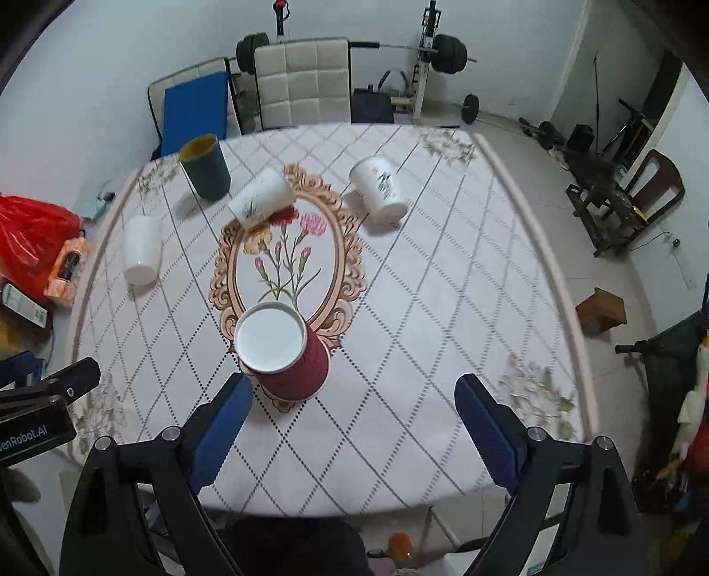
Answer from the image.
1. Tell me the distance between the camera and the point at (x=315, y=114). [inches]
39.9
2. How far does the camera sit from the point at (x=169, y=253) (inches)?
14.9
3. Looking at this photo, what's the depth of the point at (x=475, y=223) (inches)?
16.1
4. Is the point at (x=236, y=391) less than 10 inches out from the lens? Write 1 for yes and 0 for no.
1
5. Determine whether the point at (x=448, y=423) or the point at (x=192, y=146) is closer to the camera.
point at (x=448, y=423)
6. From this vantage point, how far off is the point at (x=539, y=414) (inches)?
11.1
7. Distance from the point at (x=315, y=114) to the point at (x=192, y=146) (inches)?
34.6
